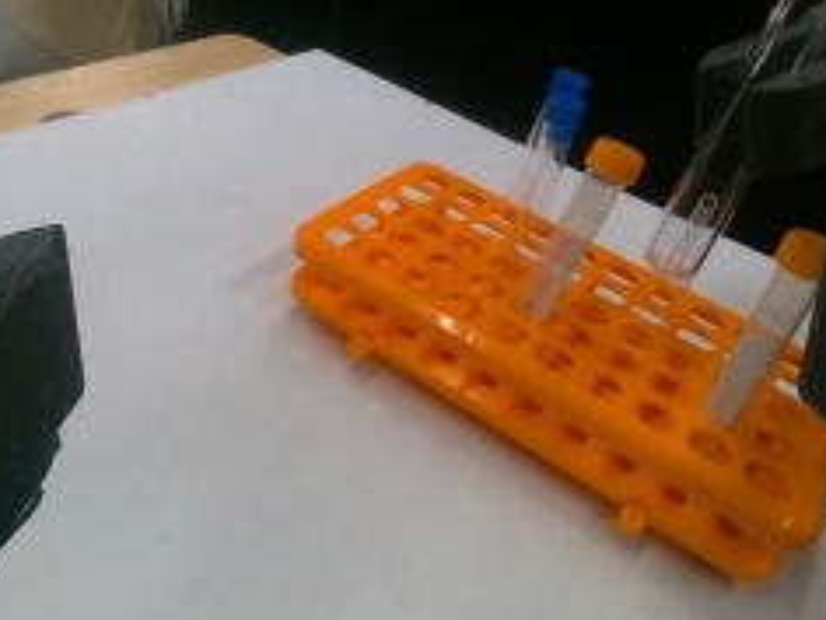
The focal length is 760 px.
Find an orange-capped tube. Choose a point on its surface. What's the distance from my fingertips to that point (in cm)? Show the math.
Where the fingertips would meet: at (427, 255), depth ≈ 11.2 cm
Orange-capped tube: at (614, 162), depth ≈ 30.0 cm
Forward = object depth - fingertip depth = 30.0 - 11.2 = 18.8 cm
Right of the fingertips ≈ 9.1 cm
Down from the fingertips ≈ -3.3 cm
Straight-line distance = sqrt(forward^2 + right^2 + down^2) = sqrt(18.8^2 + 9.1^2 + (-3.3)^2) = 21.1 cm
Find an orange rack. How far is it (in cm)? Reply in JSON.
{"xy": [586, 380], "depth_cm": 31.5}
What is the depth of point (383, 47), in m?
1.433
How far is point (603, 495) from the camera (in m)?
0.325
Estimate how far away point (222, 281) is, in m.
0.396
